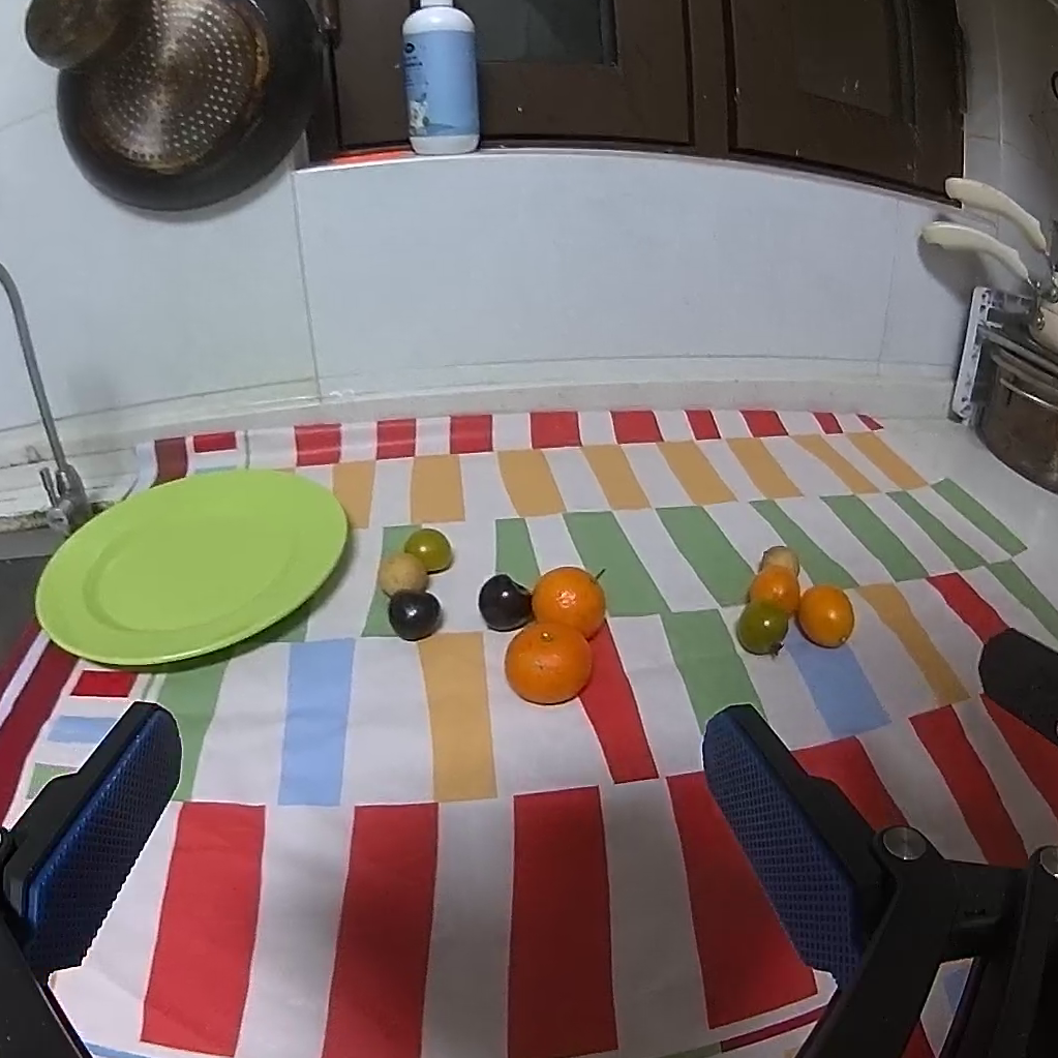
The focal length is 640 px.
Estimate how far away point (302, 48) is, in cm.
36.8
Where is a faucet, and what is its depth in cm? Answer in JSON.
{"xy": [66, 494], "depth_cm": 47.1}
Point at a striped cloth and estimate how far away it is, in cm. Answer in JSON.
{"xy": [423, 914], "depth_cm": 20.7}
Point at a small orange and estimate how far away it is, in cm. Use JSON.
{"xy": [549, 658], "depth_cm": 28.6}
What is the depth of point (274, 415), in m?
0.542
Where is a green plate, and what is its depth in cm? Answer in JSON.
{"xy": [187, 569], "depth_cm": 40.2}
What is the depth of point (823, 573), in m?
0.361
